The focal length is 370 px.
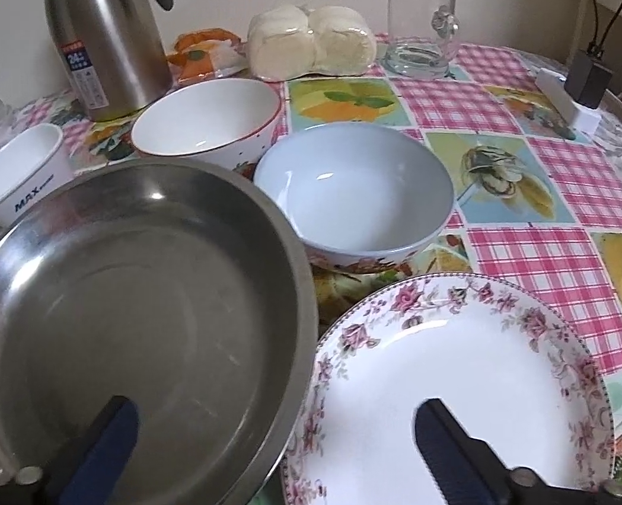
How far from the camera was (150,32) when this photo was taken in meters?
0.35

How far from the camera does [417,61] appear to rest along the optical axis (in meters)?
0.39

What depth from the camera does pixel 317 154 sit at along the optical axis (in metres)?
0.24

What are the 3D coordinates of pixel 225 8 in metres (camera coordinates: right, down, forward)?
(-0.121, -0.391, 0.471)

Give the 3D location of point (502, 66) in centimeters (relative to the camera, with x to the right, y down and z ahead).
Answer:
(29.1, -28.5, 44.3)

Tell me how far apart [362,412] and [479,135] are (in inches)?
11.28

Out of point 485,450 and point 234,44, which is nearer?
point 485,450

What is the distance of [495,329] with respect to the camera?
0.19 m

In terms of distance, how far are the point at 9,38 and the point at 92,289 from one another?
2.011 ft

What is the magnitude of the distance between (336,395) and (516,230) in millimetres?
187

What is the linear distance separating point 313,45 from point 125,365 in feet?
1.20

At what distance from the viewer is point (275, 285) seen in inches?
6.43

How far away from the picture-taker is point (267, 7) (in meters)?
0.48

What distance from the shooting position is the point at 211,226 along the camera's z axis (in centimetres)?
19.9

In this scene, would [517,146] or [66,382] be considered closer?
[66,382]

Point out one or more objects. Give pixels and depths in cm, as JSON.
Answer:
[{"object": "floral plate", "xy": [491, 373], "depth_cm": 17.7}]

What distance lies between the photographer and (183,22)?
1.553 feet

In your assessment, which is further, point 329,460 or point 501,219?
point 501,219
